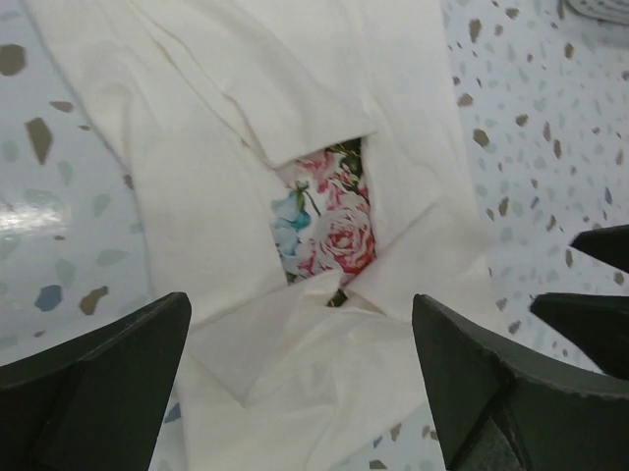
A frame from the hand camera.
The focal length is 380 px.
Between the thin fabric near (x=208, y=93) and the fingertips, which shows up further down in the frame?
the fingertips

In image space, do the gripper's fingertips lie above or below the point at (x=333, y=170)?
below

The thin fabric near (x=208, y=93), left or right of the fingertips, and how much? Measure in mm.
left 66 millimetres

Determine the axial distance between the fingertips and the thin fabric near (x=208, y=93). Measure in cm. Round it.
16 centimetres

